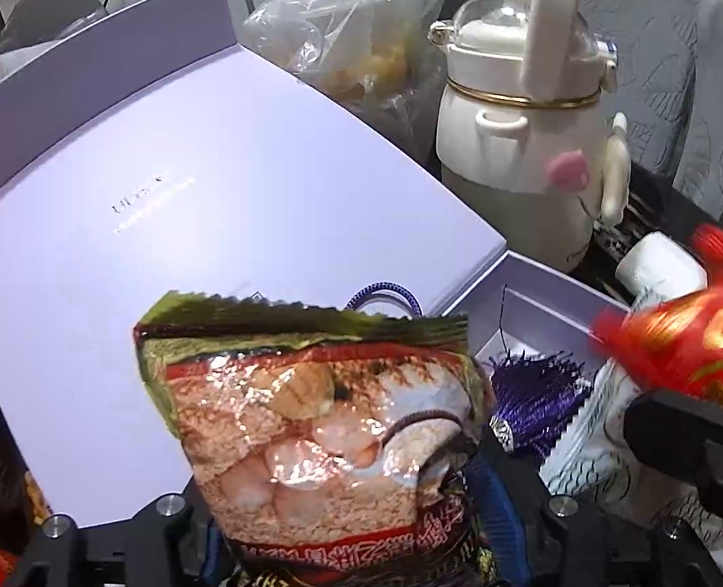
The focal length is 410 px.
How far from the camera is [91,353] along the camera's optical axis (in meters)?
0.134

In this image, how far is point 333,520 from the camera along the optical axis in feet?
0.185

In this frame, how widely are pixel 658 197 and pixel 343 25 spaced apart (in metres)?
0.292

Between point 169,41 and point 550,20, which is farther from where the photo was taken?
point 169,41

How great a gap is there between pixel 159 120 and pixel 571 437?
0.773 ft

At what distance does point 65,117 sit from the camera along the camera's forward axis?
17.5 cm

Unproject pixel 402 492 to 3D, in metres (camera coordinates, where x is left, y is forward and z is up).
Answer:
(-0.006, 0.058, -0.031)

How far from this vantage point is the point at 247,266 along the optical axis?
0.158 metres

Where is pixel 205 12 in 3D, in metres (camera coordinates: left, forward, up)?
(0.099, 0.202, 0.181)

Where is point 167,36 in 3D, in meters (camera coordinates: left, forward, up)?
(0.118, 0.195, 0.161)

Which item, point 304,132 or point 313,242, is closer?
point 313,242

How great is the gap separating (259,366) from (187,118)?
0.603 feet

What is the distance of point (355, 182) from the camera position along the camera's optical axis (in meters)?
0.184

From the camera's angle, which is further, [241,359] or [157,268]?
[157,268]

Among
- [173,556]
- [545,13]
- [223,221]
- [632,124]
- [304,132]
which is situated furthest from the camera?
[632,124]

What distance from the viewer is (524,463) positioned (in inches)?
3.30

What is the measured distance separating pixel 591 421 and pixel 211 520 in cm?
10.2

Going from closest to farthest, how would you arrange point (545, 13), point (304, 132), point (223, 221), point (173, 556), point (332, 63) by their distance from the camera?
point (173, 556)
point (545, 13)
point (223, 221)
point (304, 132)
point (332, 63)

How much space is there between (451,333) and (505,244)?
0.396ft

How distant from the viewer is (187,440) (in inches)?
2.37

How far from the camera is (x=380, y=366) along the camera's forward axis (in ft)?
0.224

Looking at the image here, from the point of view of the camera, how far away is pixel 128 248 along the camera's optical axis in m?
0.155

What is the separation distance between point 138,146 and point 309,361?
18.1cm
